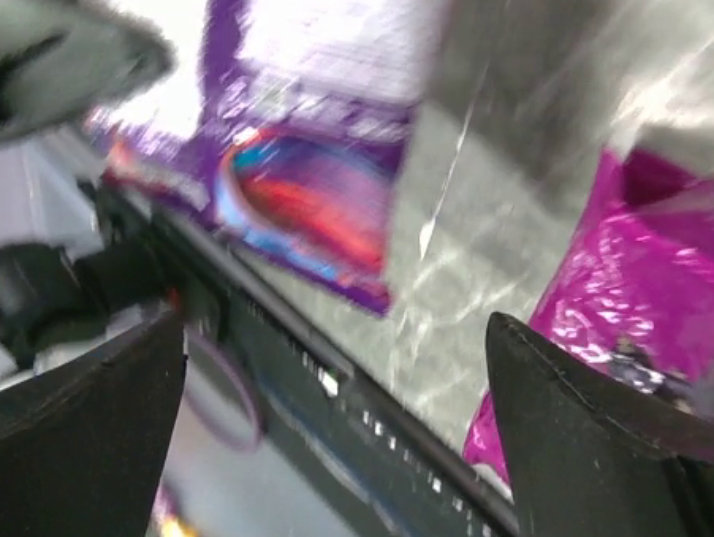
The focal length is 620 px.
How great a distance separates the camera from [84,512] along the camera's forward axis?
3.77 inches

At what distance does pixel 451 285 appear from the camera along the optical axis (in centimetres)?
32.5

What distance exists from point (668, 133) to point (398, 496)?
29.7cm

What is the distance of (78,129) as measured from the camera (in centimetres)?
58.5

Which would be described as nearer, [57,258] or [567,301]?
[567,301]

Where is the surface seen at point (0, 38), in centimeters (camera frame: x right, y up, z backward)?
(-12.3, 7.9, -20.9)

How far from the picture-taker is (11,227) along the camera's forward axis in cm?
75.9

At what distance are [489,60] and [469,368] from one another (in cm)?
16.1

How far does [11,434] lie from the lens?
0.077 metres

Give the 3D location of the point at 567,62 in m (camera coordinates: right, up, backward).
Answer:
(0.082, 0.080, -0.240)

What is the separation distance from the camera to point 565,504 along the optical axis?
3.61 inches

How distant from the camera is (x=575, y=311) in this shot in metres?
0.198

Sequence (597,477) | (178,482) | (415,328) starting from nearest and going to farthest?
(597,477) < (415,328) < (178,482)

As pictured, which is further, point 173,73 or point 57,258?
point 57,258

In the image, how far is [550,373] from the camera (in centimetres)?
10.3

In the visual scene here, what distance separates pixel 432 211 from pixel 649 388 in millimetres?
152

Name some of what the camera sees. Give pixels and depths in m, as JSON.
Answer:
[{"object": "blue-violet bag", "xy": [312, 113], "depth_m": 0.194}, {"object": "magenta bag", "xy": [692, 287], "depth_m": 0.175}]

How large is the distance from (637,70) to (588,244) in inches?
3.07
